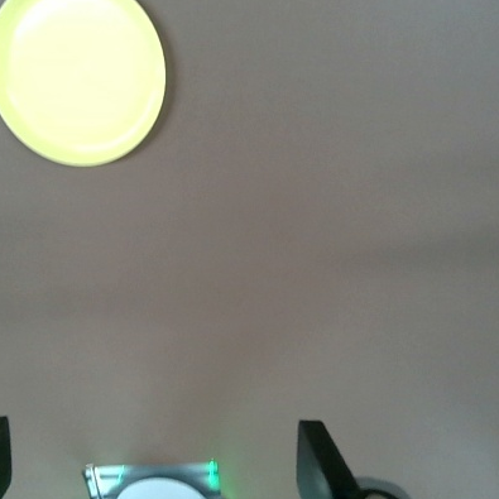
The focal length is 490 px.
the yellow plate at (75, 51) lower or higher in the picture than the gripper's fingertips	higher
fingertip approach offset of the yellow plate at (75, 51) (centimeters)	36.6
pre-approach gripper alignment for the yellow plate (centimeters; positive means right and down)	[-10.5, -22.8]
